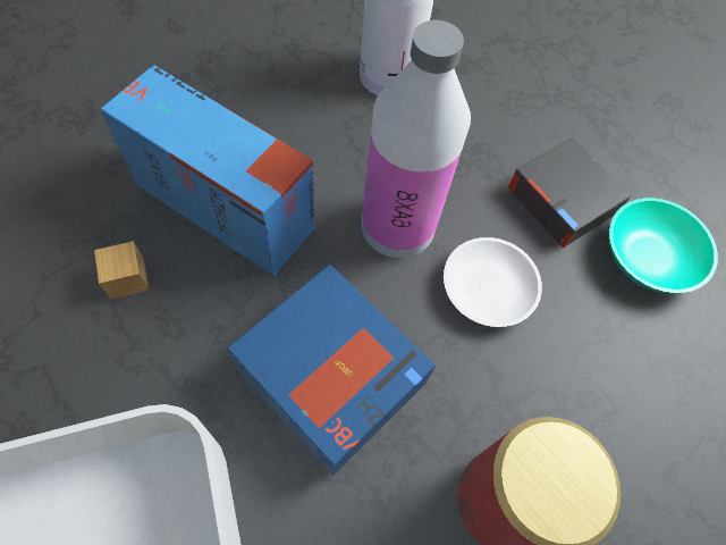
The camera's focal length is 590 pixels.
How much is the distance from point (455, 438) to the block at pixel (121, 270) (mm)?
291 millimeters
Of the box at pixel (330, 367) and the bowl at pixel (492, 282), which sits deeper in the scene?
The bowl
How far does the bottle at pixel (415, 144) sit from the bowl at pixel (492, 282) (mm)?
173 millimeters
